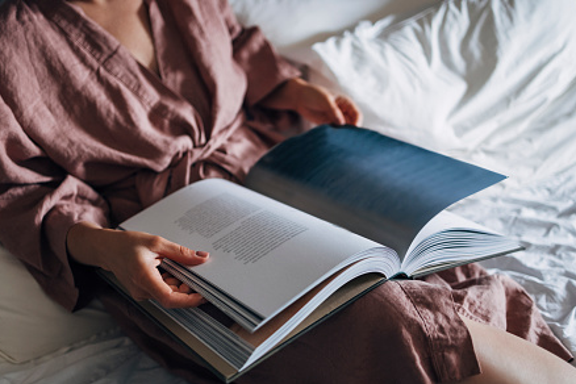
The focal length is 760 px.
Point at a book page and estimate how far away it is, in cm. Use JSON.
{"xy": [250, 242], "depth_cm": 79.1}
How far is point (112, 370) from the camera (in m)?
0.926
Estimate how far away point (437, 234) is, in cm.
81.3
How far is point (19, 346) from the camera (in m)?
0.933
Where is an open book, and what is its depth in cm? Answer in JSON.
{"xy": [312, 237], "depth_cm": 77.8}
